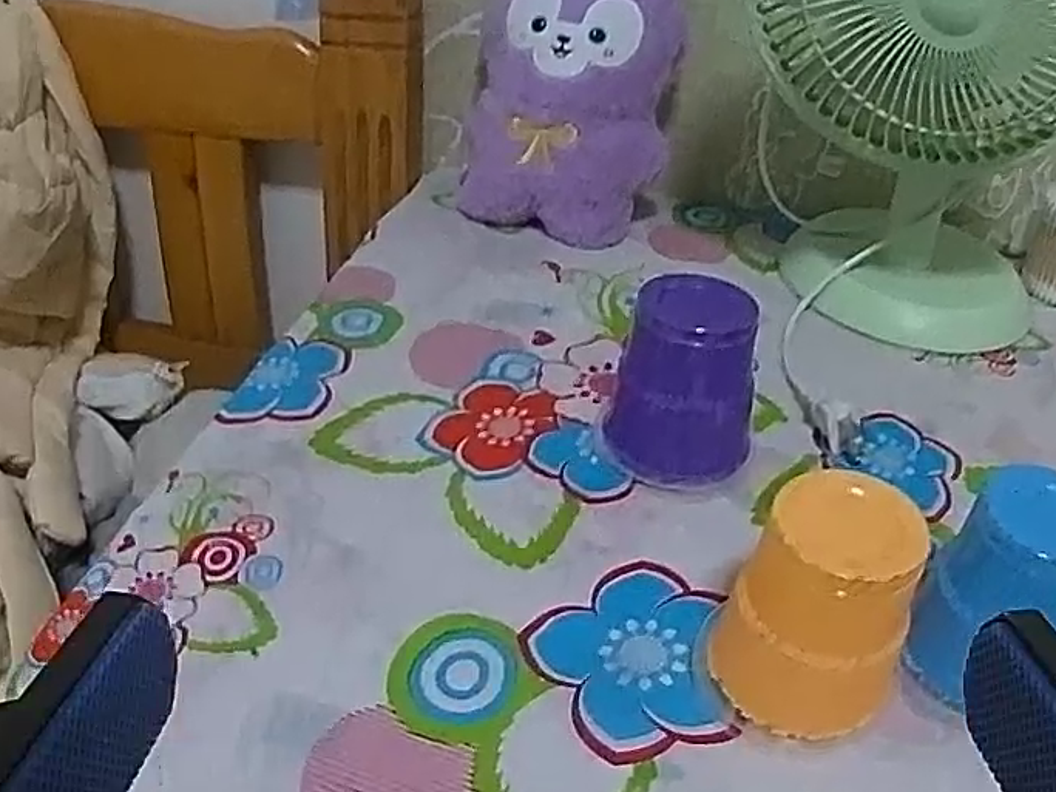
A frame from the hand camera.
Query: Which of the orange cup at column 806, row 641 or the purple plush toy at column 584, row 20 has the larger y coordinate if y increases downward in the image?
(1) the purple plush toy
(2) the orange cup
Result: 2
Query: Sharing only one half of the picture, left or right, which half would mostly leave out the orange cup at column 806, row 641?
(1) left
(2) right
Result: 1
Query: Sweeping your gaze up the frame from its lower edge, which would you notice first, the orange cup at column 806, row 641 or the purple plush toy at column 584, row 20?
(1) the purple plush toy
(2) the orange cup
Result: 2
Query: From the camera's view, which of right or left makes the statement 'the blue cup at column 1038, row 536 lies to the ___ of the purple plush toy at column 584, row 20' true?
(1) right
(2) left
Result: 1
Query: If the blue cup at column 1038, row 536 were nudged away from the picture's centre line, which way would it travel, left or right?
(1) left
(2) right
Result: 2
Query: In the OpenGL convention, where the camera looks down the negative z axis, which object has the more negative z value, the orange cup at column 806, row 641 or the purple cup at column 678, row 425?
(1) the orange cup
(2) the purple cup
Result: 2
